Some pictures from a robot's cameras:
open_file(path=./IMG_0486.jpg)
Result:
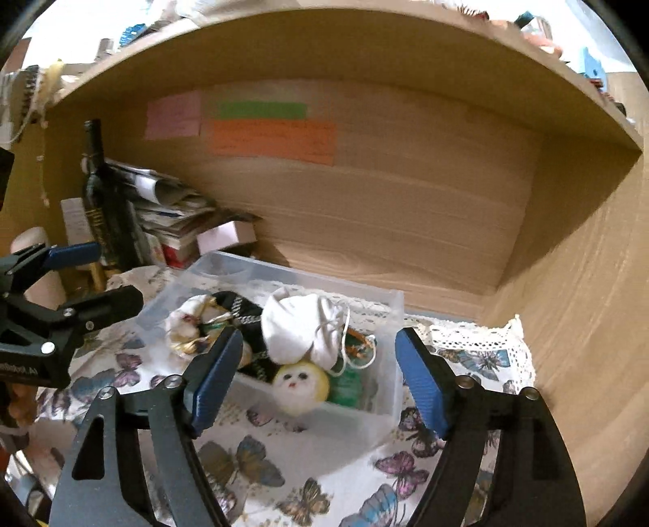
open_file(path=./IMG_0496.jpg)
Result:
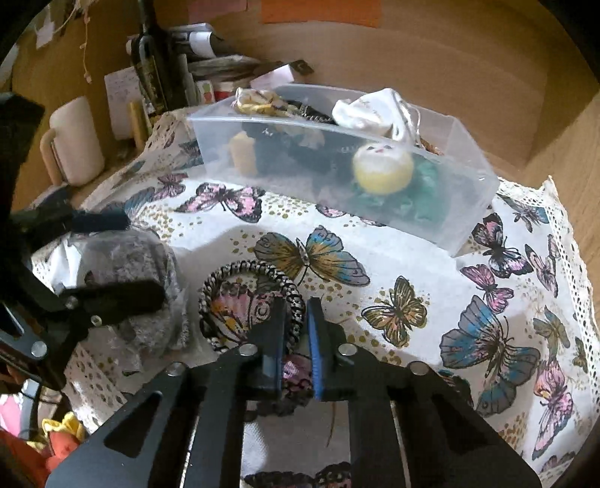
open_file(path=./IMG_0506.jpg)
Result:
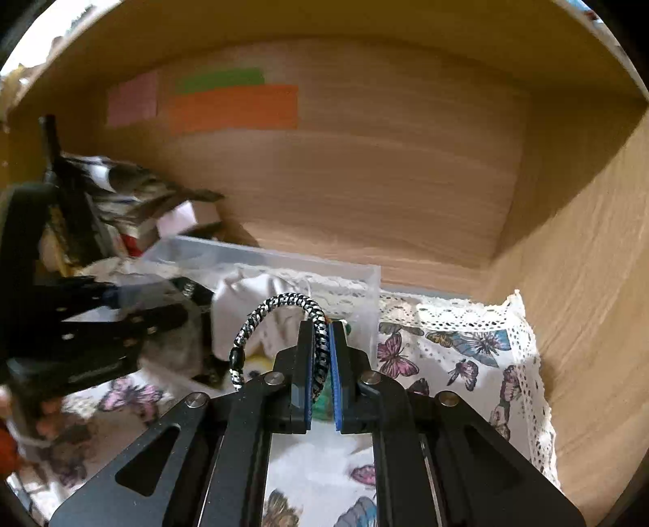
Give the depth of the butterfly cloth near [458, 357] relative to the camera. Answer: The camera is separated from the butterfly cloth near [458, 357] by 23.0 cm.
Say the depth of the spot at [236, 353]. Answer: As far as I can tell, the spot at [236, 353] is 13.1 cm from the camera.
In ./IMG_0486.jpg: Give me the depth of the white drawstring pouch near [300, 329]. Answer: The white drawstring pouch near [300, 329] sits 22.5 cm from the camera.
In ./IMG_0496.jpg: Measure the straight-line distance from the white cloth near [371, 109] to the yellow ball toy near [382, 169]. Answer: The segment joining the white cloth near [371, 109] and the yellow ball toy near [382, 169] has a length of 8.5 cm.
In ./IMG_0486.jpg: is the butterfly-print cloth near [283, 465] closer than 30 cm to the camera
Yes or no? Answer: Yes
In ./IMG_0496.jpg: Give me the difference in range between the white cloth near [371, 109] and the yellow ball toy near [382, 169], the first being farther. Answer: Subtracting the depth of the yellow ball toy near [382, 169] from that of the white cloth near [371, 109] gives 3.7 cm.
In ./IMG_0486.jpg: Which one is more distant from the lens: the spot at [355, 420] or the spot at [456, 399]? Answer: Between the spot at [355, 420] and the spot at [456, 399], the greater distance from the camera belongs to the spot at [355, 420].
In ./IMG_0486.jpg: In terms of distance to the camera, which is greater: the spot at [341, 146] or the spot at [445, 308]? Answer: From the camera's viewpoint, the farther of the spot at [341, 146] and the spot at [445, 308] is the spot at [445, 308].
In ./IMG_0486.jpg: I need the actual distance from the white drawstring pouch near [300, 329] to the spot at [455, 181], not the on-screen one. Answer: From the white drawstring pouch near [300, 329] to the spot at [455, 181] it is 29.2 cm.
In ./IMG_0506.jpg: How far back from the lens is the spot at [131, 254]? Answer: The spot at [131, 254] is at a depth of 29.6 cm.
